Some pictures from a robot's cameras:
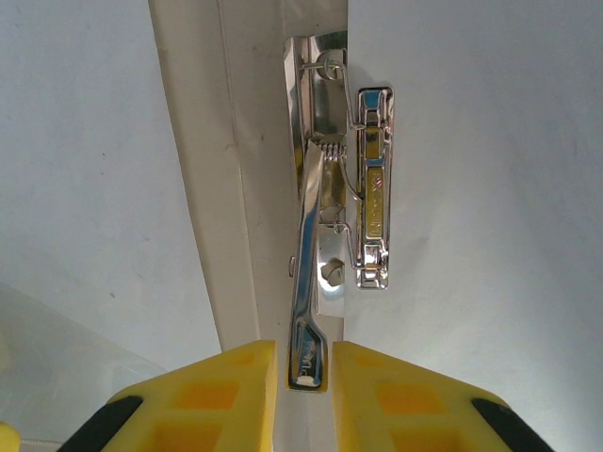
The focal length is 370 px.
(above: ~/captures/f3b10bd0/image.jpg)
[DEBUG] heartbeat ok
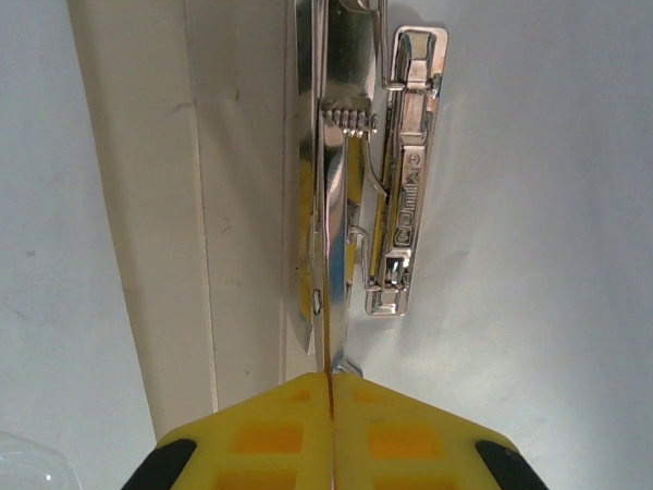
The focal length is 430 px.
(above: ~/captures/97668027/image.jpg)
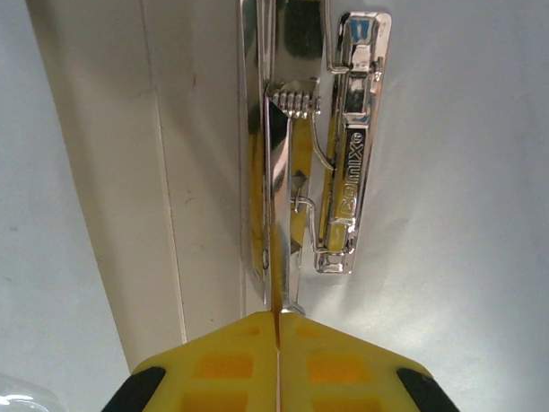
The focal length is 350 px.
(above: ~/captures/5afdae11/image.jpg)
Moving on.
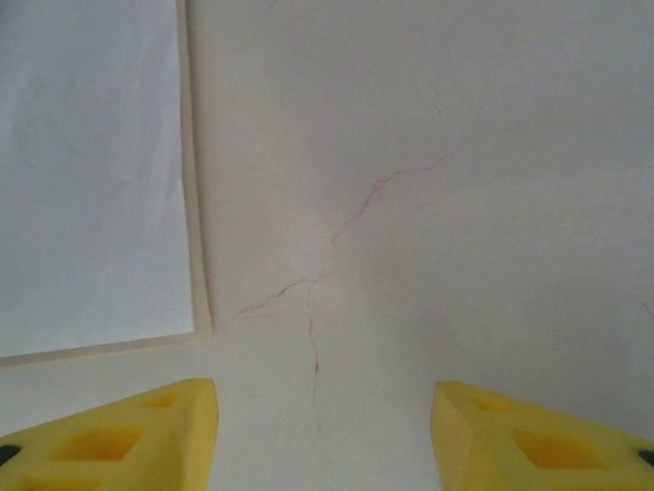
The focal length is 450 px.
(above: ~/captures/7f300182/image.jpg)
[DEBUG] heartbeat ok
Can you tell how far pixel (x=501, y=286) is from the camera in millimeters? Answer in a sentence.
The camera is 149 millimetres from pixel (x=501, y=286).
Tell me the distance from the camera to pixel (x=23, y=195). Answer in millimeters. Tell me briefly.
About 288 millimetres from the camera.
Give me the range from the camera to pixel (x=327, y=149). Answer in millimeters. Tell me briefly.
Around 187 millimetres.
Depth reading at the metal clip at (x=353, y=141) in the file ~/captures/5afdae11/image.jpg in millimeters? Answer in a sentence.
The depth is 90 millimetres.
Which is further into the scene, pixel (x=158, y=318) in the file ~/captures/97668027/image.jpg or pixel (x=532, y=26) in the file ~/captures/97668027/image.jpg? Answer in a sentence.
Pixel (x=158, y=318) in the file ~/captures/97668027/image.jpg is farther.
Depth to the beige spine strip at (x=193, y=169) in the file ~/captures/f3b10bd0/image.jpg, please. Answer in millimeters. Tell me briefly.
132 millimetres from the camera.
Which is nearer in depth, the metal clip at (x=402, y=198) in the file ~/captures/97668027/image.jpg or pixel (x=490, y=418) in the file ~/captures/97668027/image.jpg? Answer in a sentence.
It looks like the metal clip at (x=402, y=198) in the file ~/captures/97668027/image.jpg is nearer.
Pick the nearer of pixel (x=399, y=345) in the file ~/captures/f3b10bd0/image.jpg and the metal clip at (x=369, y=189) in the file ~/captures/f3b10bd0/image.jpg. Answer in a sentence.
It looks like the metal clip at (x=369, y=189) in the file ~/captures/f3b10bd0/image.jpg is nearer.
